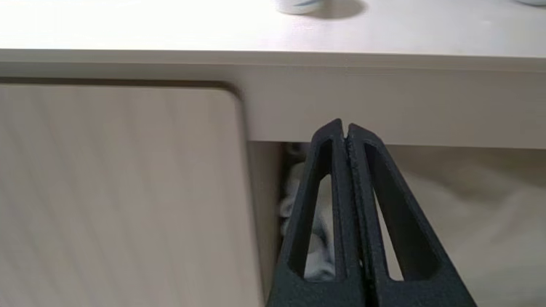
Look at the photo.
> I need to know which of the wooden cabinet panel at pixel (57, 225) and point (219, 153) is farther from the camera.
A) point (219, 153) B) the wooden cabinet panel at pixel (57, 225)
B) the wooden cabinet panel at pixel (57, 225)
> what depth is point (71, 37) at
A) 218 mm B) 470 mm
B) 470 mm
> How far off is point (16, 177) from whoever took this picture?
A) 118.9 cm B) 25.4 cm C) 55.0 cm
C) 55.0 cm
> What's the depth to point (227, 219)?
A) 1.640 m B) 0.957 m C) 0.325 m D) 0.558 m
D) 0.558 m
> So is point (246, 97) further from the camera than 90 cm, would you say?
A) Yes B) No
B) No
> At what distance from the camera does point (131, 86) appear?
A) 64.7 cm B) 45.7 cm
B) 45.7 cm
